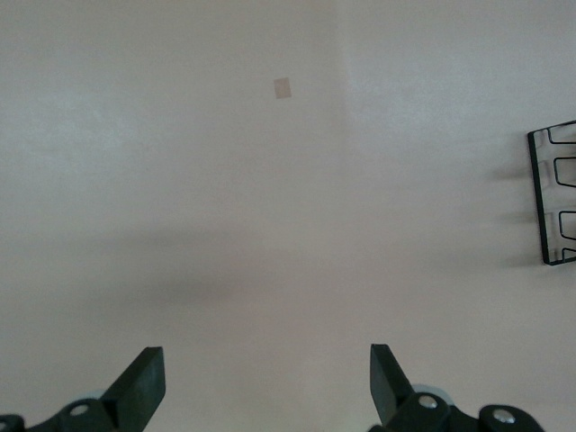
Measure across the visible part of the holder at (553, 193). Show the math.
True size ≈ 23.0 cm
Opposite edges: (551, 126), (551, 265)
Size in the image = 265 - 126 = 139 px
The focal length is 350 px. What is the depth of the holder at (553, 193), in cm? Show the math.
Depth = focal length × true size / size in the image = 350 × 23.0 / 139 = 57.9 cm
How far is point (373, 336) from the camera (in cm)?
60.8
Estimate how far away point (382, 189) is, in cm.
56.8
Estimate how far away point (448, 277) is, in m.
0.591
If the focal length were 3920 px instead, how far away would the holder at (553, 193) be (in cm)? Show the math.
Depth = focal length × true size / size in the image = 3920 × 23.0 / 139 = 648.6 cm
